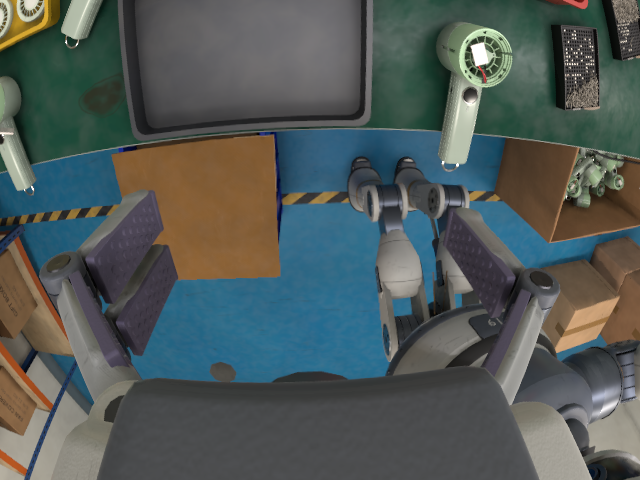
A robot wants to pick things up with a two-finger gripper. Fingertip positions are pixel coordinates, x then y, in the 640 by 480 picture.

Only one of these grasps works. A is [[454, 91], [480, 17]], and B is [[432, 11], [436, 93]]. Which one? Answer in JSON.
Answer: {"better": "A", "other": "slips"}

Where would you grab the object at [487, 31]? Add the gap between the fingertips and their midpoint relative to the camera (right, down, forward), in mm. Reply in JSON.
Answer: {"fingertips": [[471, 15], [471, 94]], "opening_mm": 87, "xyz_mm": [158, -192, 277]}

